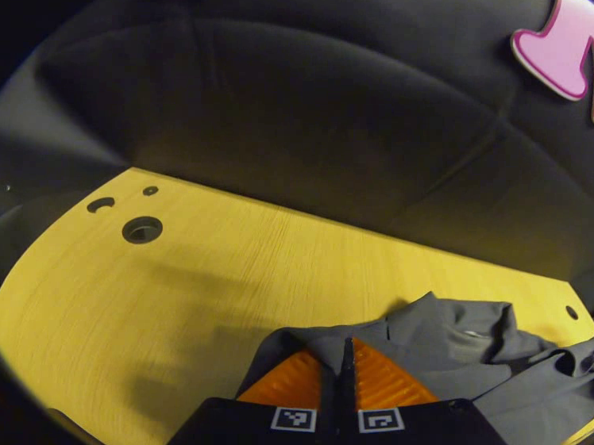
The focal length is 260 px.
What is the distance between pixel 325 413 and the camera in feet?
0.213

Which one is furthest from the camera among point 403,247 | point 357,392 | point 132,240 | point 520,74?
point 403,247

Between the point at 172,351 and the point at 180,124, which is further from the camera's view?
the point at 180,124

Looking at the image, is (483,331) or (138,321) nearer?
(138,321)

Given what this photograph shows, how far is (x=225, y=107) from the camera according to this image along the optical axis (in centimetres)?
22.6

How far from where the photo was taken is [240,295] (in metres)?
0.231

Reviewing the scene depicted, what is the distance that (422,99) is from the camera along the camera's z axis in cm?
18.2

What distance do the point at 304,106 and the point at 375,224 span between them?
0.640 feet

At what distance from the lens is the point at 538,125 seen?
0.496 feet

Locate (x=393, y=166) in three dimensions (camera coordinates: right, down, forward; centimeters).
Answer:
(9.9, -6.8, 24.7)

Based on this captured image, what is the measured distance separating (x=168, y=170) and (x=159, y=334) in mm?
249

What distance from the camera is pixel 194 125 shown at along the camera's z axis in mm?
249

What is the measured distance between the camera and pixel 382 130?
0.713 feet

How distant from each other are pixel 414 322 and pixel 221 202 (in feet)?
0.947

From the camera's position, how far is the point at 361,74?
17.9cm

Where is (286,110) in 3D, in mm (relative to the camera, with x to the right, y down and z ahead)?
(-14, -120, 221)

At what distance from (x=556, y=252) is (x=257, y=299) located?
507 mm

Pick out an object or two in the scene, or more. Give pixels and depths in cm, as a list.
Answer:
- grey garment (468, 351): 21.2 cm
- wooden tabletop (165, 287): 21.6 cm
